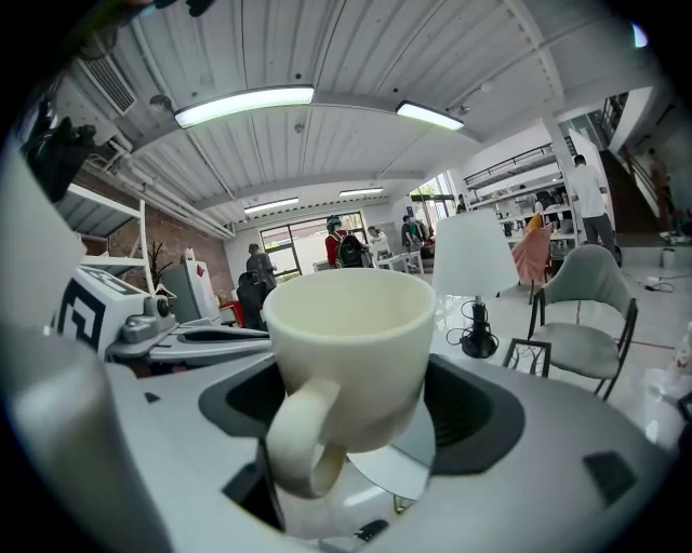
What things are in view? Mug, lamp, chairs, people, shelves, ceiling lights, windows
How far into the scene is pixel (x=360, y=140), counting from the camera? 2.30m
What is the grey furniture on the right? A chair with armrests
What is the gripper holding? A cream mug with a handle is between the gripper's jaws.
